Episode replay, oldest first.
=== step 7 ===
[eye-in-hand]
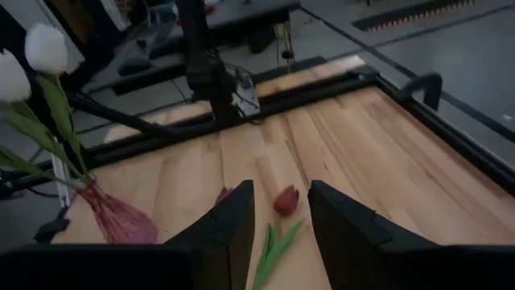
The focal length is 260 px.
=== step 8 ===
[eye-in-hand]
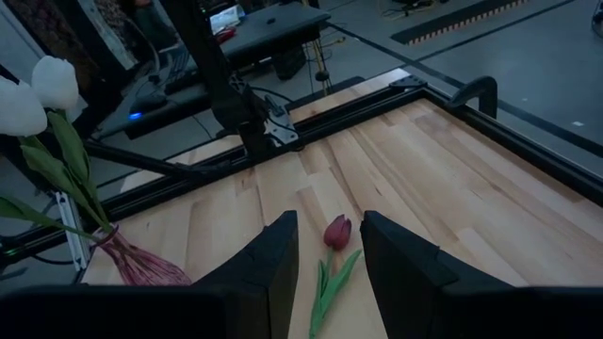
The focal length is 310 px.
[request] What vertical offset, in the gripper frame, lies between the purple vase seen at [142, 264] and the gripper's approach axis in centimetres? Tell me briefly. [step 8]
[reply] A correction of 18.3 cm down.
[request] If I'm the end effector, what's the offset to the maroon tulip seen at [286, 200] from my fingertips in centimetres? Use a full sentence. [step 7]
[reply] Move the gripper 2.8 cm right, 15.5 cm down and 23.9 cm forward.
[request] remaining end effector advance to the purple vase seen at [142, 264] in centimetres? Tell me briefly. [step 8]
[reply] Close to 21.3 cm.
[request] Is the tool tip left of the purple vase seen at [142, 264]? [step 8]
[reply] No
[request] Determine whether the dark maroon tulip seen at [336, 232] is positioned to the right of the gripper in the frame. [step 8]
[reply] Yes
